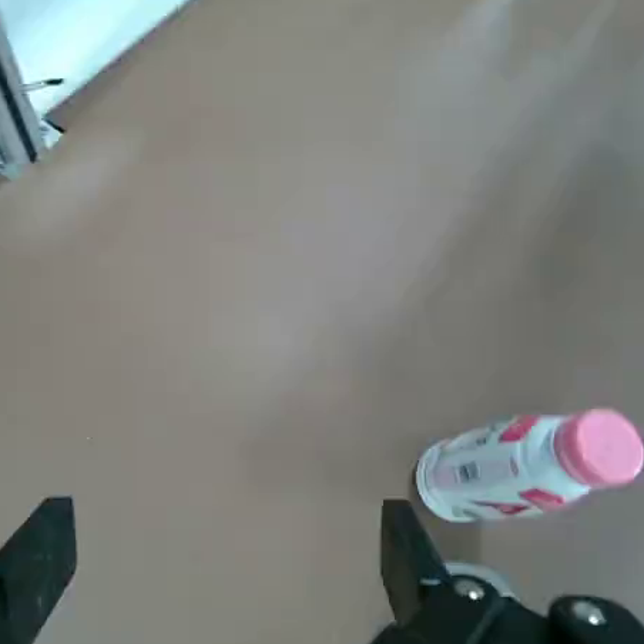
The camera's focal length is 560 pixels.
(1) How far forward of the tool tip is the pink cap, along the tool axis?
Solution: approx. 13.9 centimetres
(2) What distance is the bottle from the robot's fingertips?
Solution: approx. 24.5 centimetres
(3) Which side would I find the pink cap on relative to my fingers, left or right?
Solution: right
